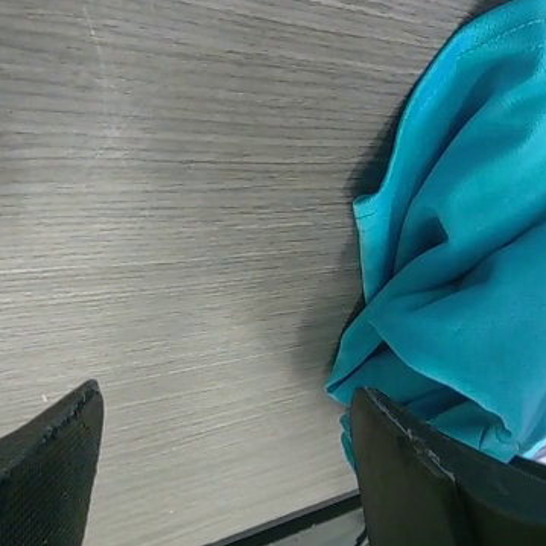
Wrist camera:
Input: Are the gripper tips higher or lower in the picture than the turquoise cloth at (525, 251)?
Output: In the picture, the gripper tips appear lower than the turquoise cloth at (525, 251).
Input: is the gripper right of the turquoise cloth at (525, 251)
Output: No
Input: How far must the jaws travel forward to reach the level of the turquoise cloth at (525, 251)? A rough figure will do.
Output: Close to 4 in.
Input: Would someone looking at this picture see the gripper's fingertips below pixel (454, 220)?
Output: Yes.
